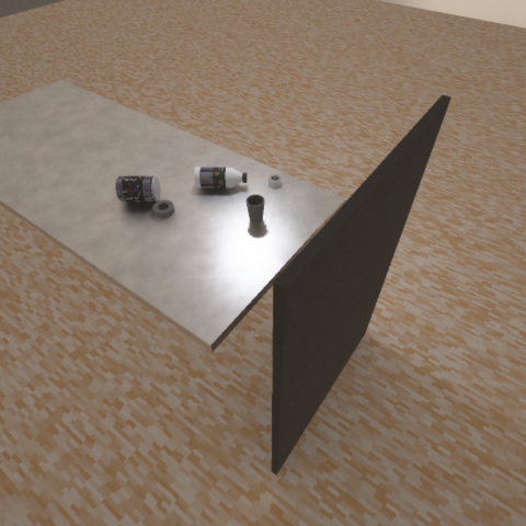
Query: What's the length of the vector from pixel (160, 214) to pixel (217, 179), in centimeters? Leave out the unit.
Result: 19.9
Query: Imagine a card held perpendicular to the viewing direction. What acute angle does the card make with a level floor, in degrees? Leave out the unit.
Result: 41
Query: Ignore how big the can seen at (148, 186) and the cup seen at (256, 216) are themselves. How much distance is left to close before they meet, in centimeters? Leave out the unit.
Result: 27.3
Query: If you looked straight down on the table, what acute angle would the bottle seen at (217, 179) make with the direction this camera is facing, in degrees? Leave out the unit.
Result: 88
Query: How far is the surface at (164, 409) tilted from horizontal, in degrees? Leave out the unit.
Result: 0
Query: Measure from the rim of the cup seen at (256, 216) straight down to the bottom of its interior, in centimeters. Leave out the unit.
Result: 6.5
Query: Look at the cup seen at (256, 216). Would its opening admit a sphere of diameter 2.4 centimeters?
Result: Yes
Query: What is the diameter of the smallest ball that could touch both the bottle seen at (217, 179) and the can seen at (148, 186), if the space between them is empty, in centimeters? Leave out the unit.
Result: 10.6
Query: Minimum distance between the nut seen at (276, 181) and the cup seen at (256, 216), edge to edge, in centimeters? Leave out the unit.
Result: 13.0
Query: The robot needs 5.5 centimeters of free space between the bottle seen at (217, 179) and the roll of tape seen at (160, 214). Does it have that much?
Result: Yes
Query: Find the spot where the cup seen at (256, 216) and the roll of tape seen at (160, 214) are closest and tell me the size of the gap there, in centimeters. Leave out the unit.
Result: 21.8
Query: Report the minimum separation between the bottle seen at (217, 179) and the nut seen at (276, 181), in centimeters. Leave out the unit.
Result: 6.5
